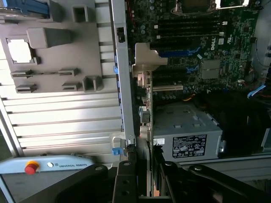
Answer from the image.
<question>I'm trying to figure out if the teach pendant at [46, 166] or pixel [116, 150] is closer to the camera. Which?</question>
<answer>pixel [116, 150]</answer>
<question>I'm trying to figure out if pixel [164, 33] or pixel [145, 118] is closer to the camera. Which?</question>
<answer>pixel [145, 118]</answer>
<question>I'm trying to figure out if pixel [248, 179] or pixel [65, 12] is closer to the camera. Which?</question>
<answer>pixel [65, 12]</answer>
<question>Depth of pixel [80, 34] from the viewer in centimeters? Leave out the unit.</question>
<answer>38</answer>
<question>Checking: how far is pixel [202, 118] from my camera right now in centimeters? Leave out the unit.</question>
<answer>35</answer>
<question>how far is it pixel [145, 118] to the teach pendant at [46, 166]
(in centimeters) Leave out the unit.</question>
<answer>45</answer>
